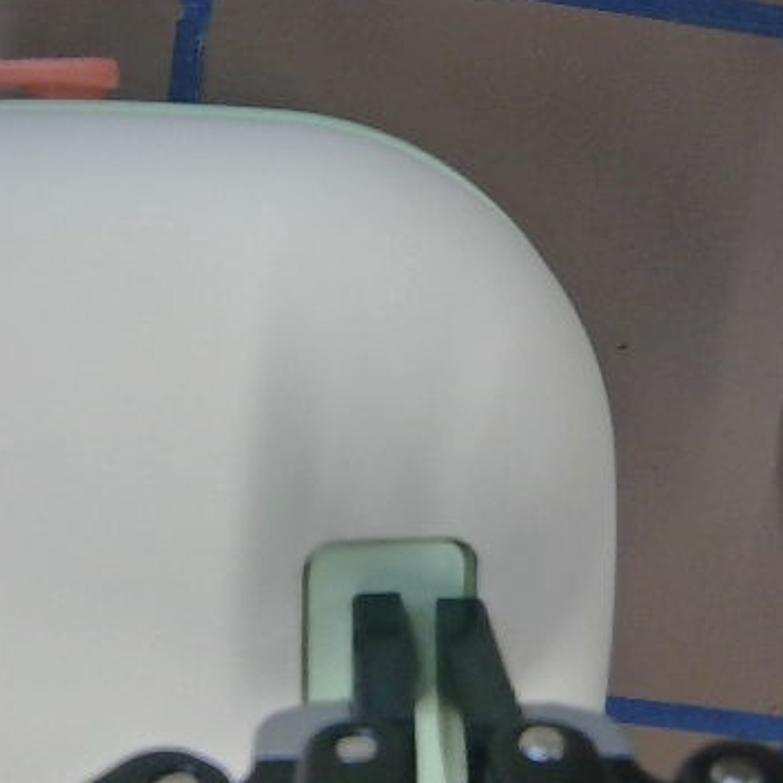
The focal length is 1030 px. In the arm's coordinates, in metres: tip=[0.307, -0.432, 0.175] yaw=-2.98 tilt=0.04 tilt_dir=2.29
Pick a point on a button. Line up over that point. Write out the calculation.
Button: pixel (338, 584)
Going straight down, the gripper lands at: (363, 396)
Gap right in the image ≈ -0.011 m
Gap up in the image ≈ 0.013 m (as if seen from straight overhead; perspective puts the point's pixel below the landing spot)
Image right, in the arm's axes = (cos(yaw), sin(yaw)) = (cos(-2.98), sin(-2.98)) = (-0.987, -0.161)
Image up, in the arm's axes = (-sin(yaw), cos(yaw)) = (0.161, -0.987)
Move = gap right · image right + gap up · image up = -0.011 · (-0.987, -0.161) + 0.013 · (0.161, -0.987) = (0.013, -0.011) m
New position = tip + move = (0.307, -0.432) + (0.013, -0.011) = (0.320, -0.443) m
Distance to move = √(0.013² + (-0.011)²) = 0.017 m
Lined up already (within 0.02 m)? 0.017 < 0.02, so yes
